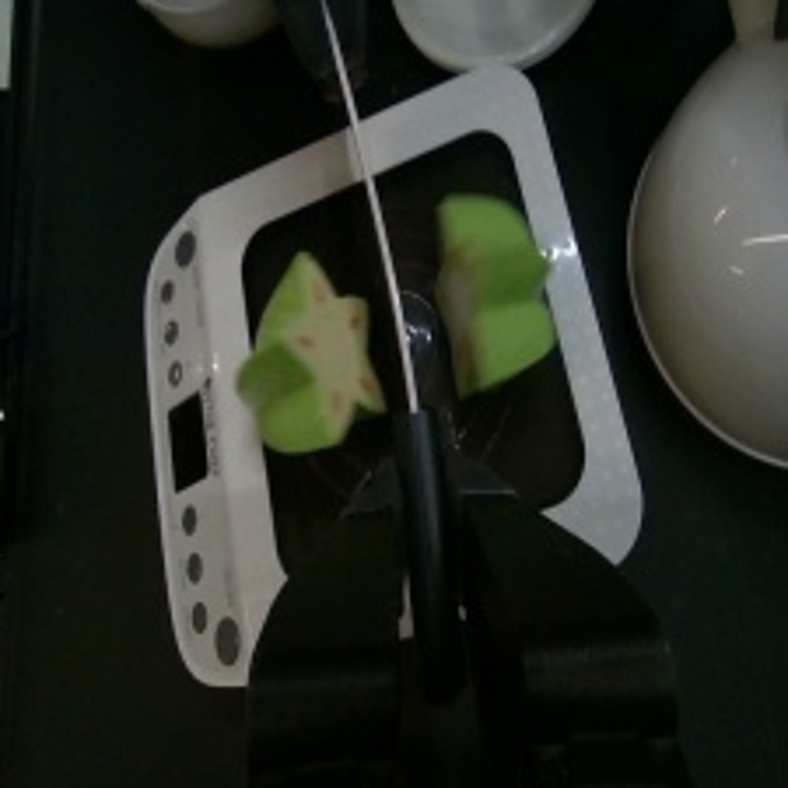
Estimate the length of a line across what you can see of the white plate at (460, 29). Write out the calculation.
Real span: about 7.6 cm
Edges: (408, 28), (572, 28)
Span in pixels = 572 - 408 = 164 px
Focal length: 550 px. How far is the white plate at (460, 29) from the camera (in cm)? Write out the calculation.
Depth = focal length * real span / span in pixels = 550 * 7.6 / 164 = 25.5 cm
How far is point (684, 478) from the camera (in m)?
0.211
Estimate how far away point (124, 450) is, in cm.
26.4
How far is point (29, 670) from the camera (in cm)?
25.3
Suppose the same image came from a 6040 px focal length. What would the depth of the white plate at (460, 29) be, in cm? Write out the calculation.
Depth = focal length * real span / span in pixels = 6040 * 7.6 / 164 = 279.9 cm
